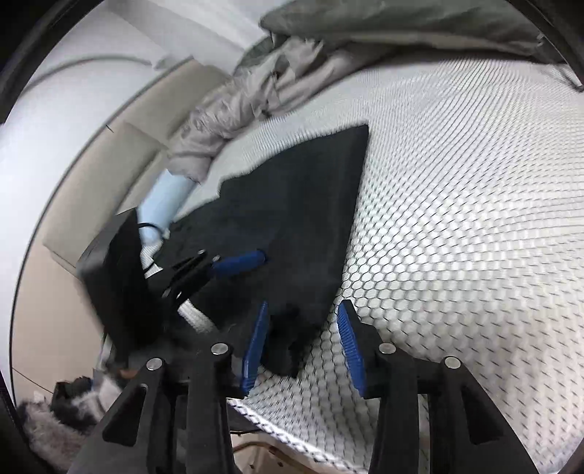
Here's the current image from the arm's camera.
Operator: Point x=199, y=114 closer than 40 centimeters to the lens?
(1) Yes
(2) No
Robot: (2)
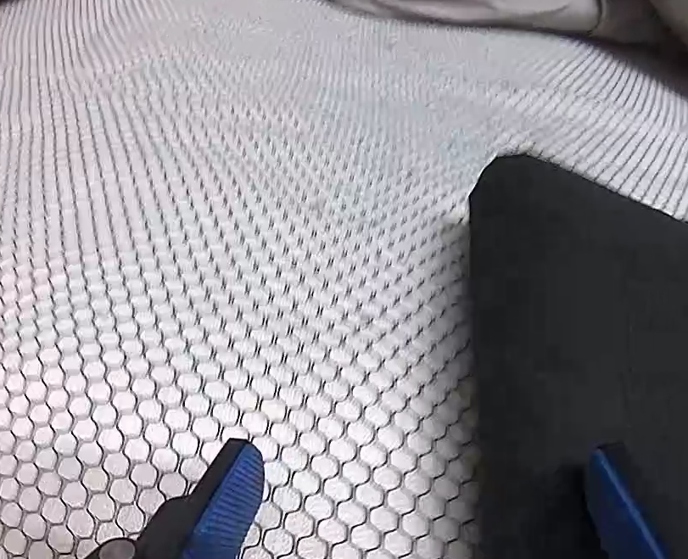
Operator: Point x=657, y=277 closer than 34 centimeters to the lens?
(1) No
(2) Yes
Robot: (2)
